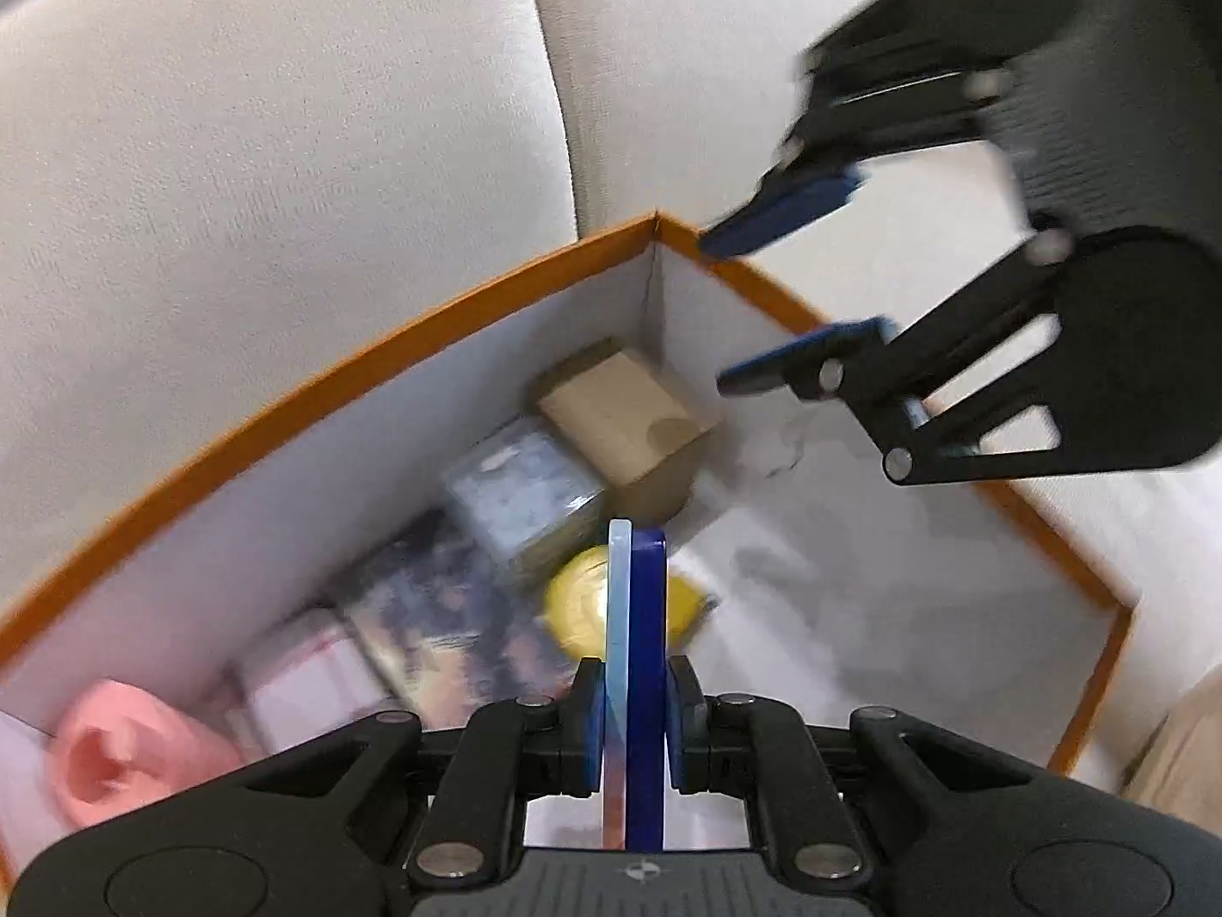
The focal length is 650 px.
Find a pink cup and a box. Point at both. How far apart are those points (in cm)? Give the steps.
Pink cup: at (124, 751), depth ≈ 15.8 cm
Box: at (626, 420), depth ≈ 27.6 cm
Gap in the image plane ≈ 20.7 cm
Depth gap = 27.6 - 15.8 = 11.8 cm
Straight-line distance = sqrt(gap in the image plane^2 + depth gap^2) = sqrt(20.7^2 + 11.8^2) = 23.8 cm
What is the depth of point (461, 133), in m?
0.299
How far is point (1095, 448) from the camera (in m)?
0.104
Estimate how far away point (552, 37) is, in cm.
29.7
